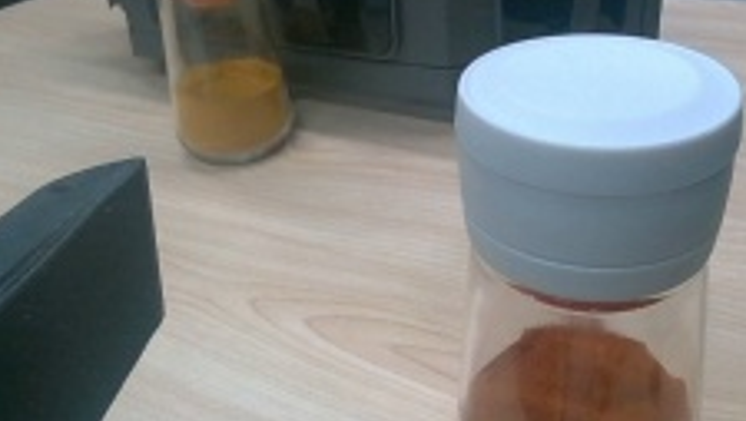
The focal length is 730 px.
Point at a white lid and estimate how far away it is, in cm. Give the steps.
Location: (595, 111)
Edges: (462, 167), (731, 167)
Size in the image = 731 − 462 = 269 px
True size ≈ 5.2 cm
Distance = focal length × true size / size in the image = 730 × 5.2 / 269 = 14.1 cm
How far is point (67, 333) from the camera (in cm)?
7.2
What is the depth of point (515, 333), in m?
0.16
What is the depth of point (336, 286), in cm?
32.2
